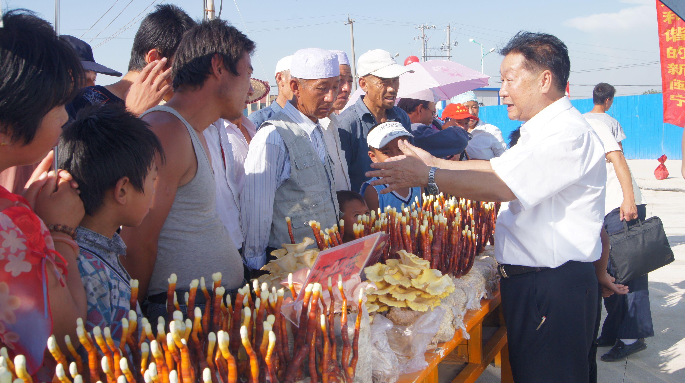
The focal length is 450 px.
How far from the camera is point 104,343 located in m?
0.90

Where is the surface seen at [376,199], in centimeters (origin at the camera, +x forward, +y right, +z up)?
(258, 20, -5)

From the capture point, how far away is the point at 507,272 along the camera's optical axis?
80.2 inches

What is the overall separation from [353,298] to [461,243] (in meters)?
0.95

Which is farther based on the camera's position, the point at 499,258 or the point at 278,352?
the point at 499,258

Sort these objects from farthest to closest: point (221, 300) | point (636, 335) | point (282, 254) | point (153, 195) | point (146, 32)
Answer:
point (636, 335), point (146, 32), point (282, 254), point (153, 195), point (221, 300)

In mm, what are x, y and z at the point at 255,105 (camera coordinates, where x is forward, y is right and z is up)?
(25219, -4903, 4845)

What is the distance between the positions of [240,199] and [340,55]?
6.16 feet

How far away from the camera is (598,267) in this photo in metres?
2.47

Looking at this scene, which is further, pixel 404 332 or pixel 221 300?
pixel 404 332

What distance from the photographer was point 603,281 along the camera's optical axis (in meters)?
2.54

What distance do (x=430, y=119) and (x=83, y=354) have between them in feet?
12.9

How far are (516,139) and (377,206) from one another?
1355 millimetres

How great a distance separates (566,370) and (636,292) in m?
1.79

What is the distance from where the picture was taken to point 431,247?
1.96 metres

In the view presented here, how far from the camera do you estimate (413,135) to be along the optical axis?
11.0 feet

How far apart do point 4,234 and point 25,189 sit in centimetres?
33

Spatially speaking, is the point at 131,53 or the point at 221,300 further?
the point at 131,53

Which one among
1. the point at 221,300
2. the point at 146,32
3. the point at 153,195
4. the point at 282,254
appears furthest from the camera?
the point at 146,32

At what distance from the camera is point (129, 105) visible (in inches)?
73.1

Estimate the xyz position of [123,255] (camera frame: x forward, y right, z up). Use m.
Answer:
(1.30, -0.64, -0.19)

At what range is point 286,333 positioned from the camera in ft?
3.66

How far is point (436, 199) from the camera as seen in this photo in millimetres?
2678
